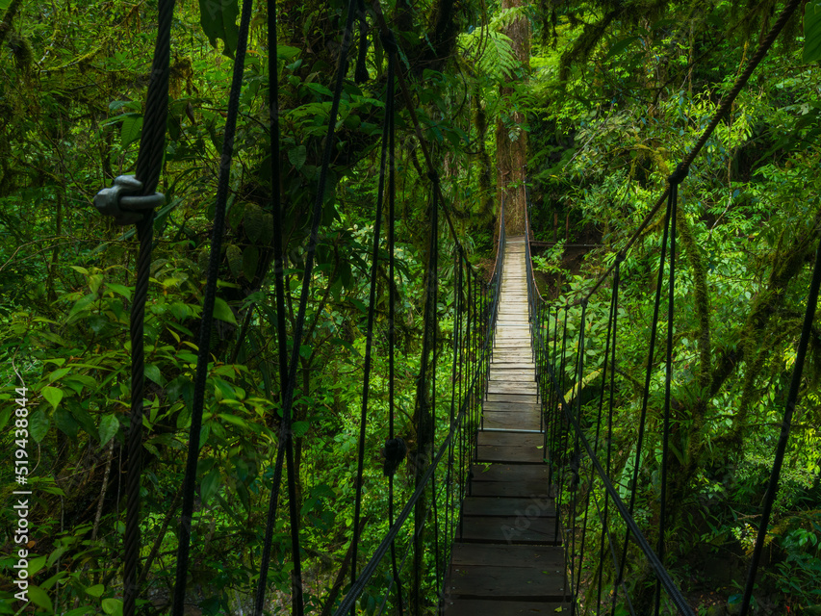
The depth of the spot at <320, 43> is 1.89 m.
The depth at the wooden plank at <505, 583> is 2.62 m.
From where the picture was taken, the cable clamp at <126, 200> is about 0.69 m away.
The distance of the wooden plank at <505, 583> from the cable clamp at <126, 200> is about 2.33 m.
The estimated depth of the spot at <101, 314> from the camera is 1.36 m.
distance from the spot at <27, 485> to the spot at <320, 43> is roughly 1.39 m
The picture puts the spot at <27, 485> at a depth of 1.62 m.
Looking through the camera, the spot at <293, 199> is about 1.61 m away.
